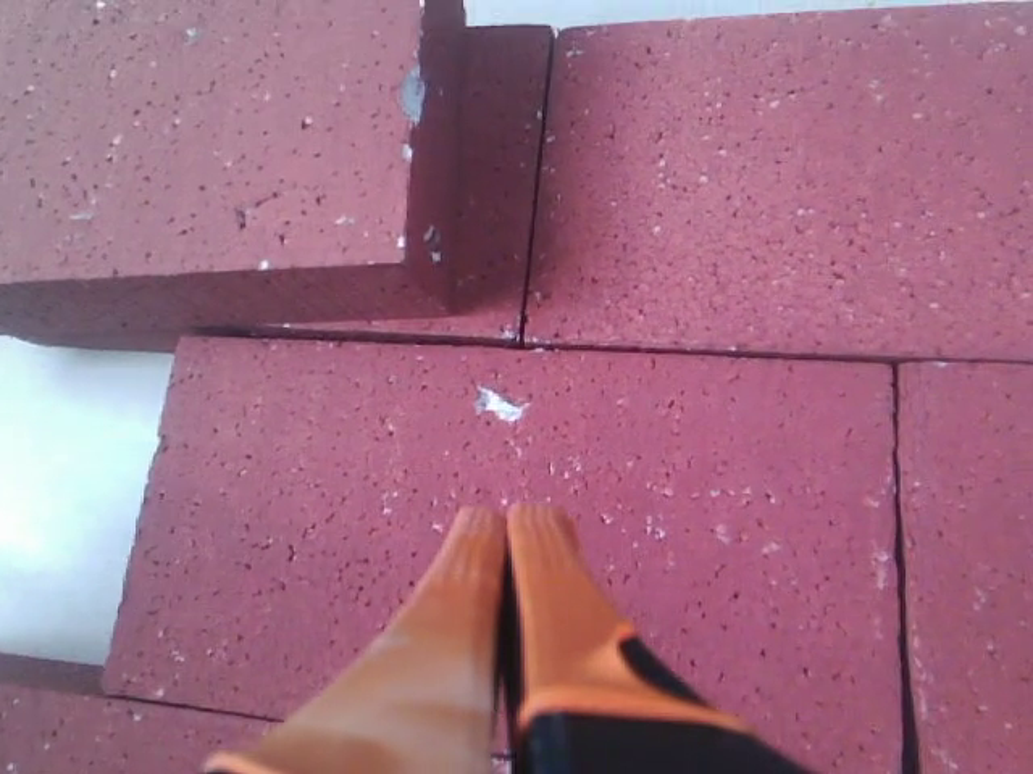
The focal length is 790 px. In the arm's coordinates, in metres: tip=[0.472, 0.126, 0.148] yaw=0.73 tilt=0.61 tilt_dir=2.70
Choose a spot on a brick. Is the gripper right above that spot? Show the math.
Brick: at (827, 194)
Spot straight below the gripper: (612, 542)
Offset right in the picture ≈ 0.066 m
Offset up in the picture ≈ 0.107 m
Picture right, in the arm's axes = (cos(yaw), sin(yaw)) = (cos(0.73), sin(0.73)) = (0.745, 0.667)
Picture up, in the arm's axes = (-sin(yaw), cos(yaw)) = (-0.667, 0.745)
Move = offset right · picture right + offset up · picture up = 0.066 · (0.745, 0.667) + 0.107 · (-0.667, 0.745) = (-0.022, 0.124) m
New position = tip + move = (0.472, 0.126) + (-0.022, 0.124) = (0.450, 0.250) m
Distance to move = √((-0.022)² + 0.124²) = 0.126 m
Lined up (within 0.02 m)? 0.126 ≥ 0.02, so no
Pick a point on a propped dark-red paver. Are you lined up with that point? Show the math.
Propped dark-red paver: at (966, 415)
Spot straight below the gripper: (612, 542)
Offset right in the picture ≈ 0.099 m
Offset up in the picture ≈ 0.037 m
Picture right, in the arm's axes = (cos(yaw), sin(yaw)) = (cos(0.73), sin(0.73)) = (0.745, 0.667)
Picture up, in the arm's axes = (-sin(yaw), cos(yaw)) = (-0.667, 0.745)
Move = offset right · picture right + offset up · picture up = 0.099 · (0.745, 0.667) + 0.037 · (-0.667, 0.745) = (0.049, 0.094) m
New position = tip + move = (0.472, 0.126) + (0.049, 0.094) = (0.521, 0.220) m
Distance to move = √(0.049² + 0.094²) = 0.106 m
Lined up (within 0.02 m)? 0.106 ≥ 0.02, so no
